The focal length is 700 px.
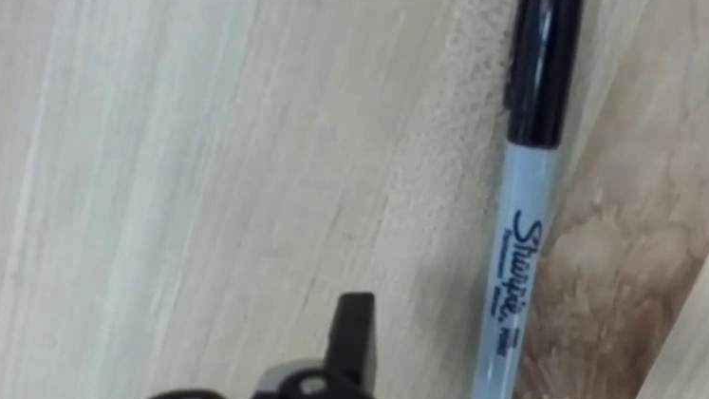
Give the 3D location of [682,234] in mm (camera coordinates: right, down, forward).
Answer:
(86, 9, 175)

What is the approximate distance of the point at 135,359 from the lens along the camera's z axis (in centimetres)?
19.3

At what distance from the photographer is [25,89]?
177 mm

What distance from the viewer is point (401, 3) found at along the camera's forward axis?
0.543 ft

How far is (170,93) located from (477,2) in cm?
7.6

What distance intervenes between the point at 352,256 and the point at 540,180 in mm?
52

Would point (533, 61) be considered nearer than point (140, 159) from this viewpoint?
Yes

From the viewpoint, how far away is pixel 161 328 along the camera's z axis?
7.49 inches

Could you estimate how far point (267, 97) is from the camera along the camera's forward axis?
0.173 meters

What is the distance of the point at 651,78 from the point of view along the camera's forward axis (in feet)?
0.543

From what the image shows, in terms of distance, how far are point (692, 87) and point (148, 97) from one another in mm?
132

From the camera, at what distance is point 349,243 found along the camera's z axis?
0.181 meters

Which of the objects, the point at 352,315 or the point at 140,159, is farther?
the point at 140,159

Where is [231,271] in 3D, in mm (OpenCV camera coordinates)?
(-32, 19, 185)

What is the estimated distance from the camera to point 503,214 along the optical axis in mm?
166

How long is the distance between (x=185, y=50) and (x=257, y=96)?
0.019m

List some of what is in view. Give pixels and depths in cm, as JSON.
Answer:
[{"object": "whole pen", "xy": [520, 189], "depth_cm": 16.3}]

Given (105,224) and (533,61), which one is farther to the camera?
(105,224)
